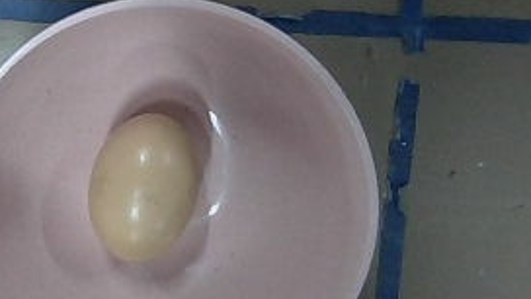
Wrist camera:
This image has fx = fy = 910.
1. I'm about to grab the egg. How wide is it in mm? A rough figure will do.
41
